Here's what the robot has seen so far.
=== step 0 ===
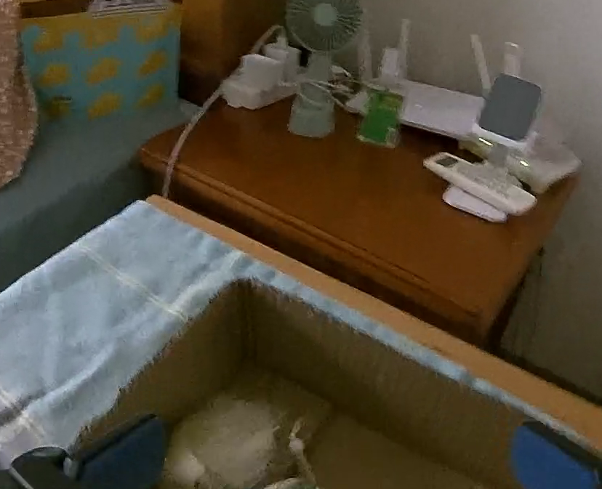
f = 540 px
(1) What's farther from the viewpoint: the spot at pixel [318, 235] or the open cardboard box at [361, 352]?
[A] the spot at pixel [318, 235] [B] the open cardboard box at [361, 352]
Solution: A
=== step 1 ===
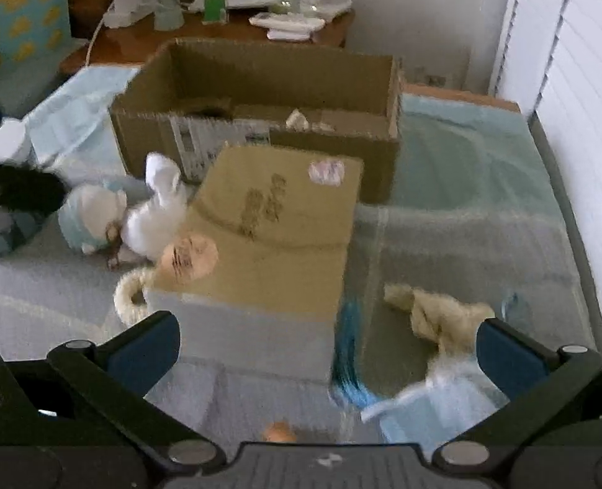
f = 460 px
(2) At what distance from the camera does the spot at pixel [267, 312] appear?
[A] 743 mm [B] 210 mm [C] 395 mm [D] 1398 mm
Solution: B
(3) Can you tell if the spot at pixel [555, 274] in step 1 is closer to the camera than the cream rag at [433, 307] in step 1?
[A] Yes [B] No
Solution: B
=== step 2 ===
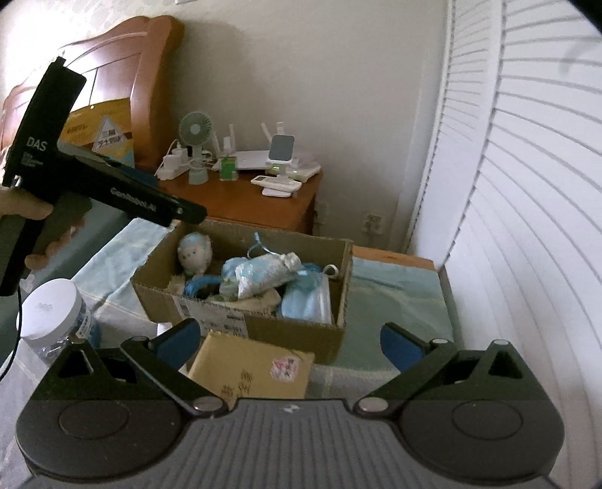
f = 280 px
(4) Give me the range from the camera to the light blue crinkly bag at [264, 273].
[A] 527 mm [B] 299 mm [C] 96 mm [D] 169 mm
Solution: B
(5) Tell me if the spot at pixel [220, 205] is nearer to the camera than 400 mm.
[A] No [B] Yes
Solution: A
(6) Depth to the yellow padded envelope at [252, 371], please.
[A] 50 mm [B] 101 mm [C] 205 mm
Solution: C
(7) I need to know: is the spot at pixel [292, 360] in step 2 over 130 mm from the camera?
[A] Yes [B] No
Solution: A
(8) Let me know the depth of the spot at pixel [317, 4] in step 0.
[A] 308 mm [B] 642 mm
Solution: B
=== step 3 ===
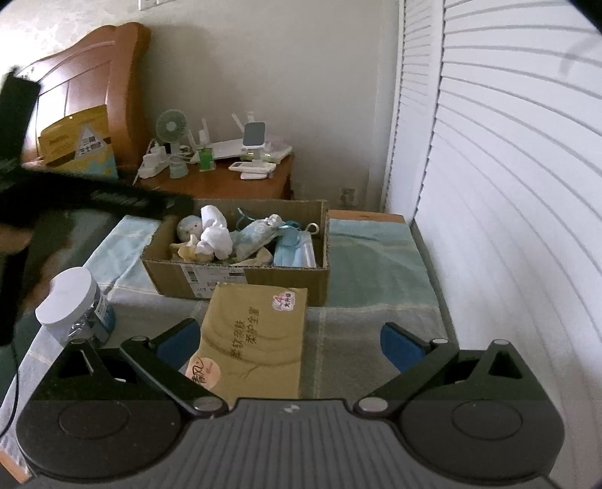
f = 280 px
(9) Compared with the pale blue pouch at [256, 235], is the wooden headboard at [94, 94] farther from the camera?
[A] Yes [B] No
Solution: A
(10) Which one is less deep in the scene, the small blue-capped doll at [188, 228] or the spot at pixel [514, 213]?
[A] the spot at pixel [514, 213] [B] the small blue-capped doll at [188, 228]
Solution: A
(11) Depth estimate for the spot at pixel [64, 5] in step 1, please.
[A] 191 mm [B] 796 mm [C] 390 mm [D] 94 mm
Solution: B
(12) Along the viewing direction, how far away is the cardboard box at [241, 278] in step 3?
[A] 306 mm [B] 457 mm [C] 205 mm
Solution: A
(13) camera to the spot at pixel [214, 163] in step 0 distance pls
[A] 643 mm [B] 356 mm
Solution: A
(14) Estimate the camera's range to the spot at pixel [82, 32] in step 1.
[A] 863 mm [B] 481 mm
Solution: A
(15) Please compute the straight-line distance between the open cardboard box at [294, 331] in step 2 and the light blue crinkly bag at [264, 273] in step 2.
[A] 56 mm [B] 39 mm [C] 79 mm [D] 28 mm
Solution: C
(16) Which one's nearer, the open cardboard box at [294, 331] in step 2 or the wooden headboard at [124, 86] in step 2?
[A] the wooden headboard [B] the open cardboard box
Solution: B
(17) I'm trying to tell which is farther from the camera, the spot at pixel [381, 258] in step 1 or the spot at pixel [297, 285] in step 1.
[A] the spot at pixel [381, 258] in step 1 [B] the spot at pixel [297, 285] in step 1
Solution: A
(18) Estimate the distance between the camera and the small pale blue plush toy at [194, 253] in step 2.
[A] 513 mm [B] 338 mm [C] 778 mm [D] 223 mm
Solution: B
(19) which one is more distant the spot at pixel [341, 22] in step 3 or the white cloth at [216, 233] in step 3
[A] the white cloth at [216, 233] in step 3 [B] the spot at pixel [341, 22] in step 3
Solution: B
